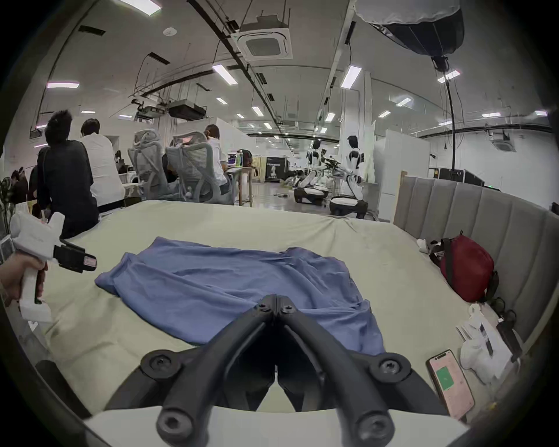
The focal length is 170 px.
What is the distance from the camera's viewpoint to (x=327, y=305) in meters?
0.306

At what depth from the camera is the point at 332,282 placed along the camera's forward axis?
0.374m

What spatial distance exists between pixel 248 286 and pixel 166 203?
3.502 ft

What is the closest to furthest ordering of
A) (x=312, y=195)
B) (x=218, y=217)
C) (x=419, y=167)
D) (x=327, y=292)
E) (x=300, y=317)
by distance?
1. (x=300, y=317)
2. (x=327, y=292)
3. (x=218, y=217)
4. (x=419, y=167)
5. (x=312, y=195)

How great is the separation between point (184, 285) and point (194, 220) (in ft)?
1.664

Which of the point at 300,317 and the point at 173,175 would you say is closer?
the point at 300,317

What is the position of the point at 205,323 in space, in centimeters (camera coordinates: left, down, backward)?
(12.9, 17.4, -23.9)

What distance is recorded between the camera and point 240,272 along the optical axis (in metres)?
0.400

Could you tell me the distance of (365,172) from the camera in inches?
120.20

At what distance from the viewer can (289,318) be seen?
79mm

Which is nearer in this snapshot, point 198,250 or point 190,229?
point 198,250

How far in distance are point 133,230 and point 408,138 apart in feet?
12.340

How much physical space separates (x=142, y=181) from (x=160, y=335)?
1751mm

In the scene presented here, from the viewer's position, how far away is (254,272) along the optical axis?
0.406 metres

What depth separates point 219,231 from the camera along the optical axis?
0.649 metres

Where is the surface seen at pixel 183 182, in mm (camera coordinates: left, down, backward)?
(869, -372, -1314)

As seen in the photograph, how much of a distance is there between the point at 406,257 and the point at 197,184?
1.512 m

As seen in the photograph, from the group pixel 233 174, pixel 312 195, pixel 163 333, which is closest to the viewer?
pixel 163 333

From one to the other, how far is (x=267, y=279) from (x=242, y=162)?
1908 mm

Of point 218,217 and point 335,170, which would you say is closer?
point 218,217

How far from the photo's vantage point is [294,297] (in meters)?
0.332

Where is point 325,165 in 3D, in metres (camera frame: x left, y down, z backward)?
(-0.982, -1.253, -3.306)

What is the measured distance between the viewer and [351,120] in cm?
462.9
